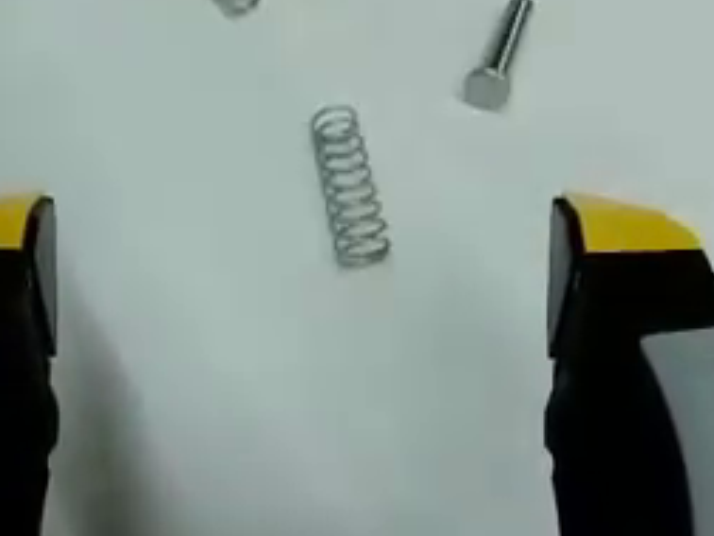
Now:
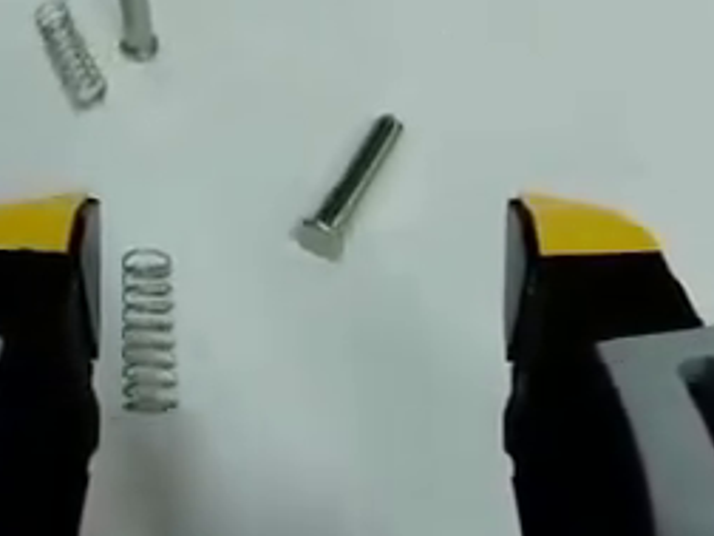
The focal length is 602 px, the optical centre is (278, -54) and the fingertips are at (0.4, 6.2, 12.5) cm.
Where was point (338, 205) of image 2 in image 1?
[498, 57]
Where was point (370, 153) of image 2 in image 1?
[512, 22]
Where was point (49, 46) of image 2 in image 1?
out of view
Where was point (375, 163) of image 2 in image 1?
[517, 31]
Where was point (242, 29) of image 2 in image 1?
out of view
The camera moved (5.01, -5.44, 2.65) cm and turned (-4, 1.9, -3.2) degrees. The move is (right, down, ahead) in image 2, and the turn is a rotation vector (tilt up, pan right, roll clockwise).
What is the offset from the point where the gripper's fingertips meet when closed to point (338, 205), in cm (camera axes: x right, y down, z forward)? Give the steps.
In image 1: (498, 57)
Lens distortion: large, but it has little effect on this depth
With the camera's turn undone = (498, 57) rotated by (4, -1.9, 3.2) degrees = (468, 24)
Disparity in y = 24 − 205 = -181 px
Pixels from centre = 24 − (-54) = 78 px
Depth = (focal length × move down − pixels from centre × move ahead) / disparity = (602 × (-5.44) − 78 × 2.65) / (-181) = (-3274.88 − 206.7) / (-181) = -3481.58 / (-181) = 19.2 cm
Right of the camera ≈ 2.0 cm
Down from the camera ≈ 8.9 cm
Offset = (right, down, depth) − fingertips = (2.0, 8.9, 19.2) − (0.4, 6.2, 12.5) = (1.6, 2.7, 6.7) cm
Would the fingertips close on that exact spot? no
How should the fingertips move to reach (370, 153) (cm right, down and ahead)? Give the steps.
In image 1: (512, 22)
Lens distortion: large, but it has little effect on this depth
With the camera's turn undone = (512, 22) rotated by (4, -1.9, 3.2) degrees = (484, -9)
Disparity in y = -9 − 153 = -162 px
Pixels from centre = -9 − (-54) = 45 px
Depth = (focal length × move down − pixels from centre × move ahead) / disparity = (602 × (-5.44) − 45 × 2.65) / (-162) = (-3274.88 − 119.25) / (-162) = -3394.13 / (-162) = 21.0 cm
Right of the camera ≈ 3.3 cm
Down from the camera ≈ 7.6 cm
Offset = (right, down, depth) − fingertips = (3.3, 7.6, 21.0) − (0.4, 6.2, 12.5) = (2.9, 1.4, 8.5) cm
Would the fingertips close on that exact spot? no
